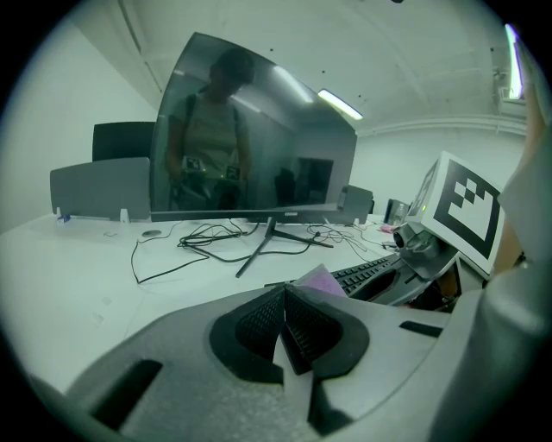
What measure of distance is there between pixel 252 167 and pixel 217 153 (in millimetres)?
72

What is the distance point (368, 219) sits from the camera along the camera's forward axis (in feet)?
3.708

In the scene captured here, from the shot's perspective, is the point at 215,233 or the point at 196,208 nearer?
the point at 196,208

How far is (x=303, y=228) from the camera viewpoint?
59.9cm

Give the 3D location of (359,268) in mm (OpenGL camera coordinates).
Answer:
(176, -110, -259)

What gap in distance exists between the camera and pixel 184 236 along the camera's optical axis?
339 mm

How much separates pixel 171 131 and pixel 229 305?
247mm

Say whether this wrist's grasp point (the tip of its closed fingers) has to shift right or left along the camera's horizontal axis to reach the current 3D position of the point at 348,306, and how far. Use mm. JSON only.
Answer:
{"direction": "right", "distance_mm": 31}

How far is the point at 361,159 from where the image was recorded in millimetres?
3153

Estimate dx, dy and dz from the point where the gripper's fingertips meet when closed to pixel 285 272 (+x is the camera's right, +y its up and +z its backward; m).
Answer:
(0.001, -0.061, -0.162)

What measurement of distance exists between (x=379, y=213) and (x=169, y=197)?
3.742 meters

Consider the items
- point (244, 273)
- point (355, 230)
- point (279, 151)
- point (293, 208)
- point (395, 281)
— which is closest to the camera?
point (395, 281)

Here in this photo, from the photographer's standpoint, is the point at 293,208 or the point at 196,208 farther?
the point at 293,208

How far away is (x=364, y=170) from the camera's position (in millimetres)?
3122

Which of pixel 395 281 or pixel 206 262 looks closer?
pixel 395 281

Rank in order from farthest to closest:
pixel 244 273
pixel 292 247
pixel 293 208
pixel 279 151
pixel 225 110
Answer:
1. pixel 292 247
2. pixel 293 208
3. pixel 279 151
4. pixel 244 273
5. pixel 225 110

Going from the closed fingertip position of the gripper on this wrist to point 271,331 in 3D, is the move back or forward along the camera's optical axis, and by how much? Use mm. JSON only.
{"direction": "back", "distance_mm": 34}

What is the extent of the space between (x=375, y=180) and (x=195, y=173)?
383.6 cm

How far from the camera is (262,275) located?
251 mm

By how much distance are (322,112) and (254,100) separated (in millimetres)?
217

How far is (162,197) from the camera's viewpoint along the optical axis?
168 millimetres

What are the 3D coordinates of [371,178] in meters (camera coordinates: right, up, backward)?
(2.390, 1.106, -2.965)

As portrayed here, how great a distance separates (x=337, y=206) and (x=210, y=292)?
19.75 inches

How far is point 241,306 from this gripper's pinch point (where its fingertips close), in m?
0.052

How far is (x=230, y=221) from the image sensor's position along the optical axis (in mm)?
549

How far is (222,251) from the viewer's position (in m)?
0.320

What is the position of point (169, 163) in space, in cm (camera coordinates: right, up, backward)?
(-17.6, 8.9, -16.0)
